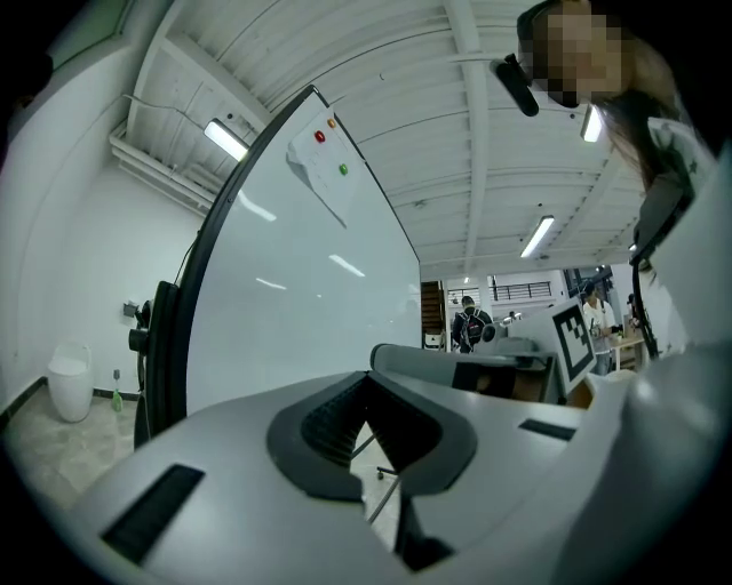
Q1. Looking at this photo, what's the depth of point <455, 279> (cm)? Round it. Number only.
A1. 429

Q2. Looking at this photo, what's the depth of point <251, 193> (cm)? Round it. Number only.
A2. 19

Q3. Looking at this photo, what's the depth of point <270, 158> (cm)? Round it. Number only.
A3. 21

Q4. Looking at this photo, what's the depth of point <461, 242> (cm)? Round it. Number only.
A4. 310

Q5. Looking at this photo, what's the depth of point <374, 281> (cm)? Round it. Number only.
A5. 52

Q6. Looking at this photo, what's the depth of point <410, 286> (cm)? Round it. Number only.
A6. 96

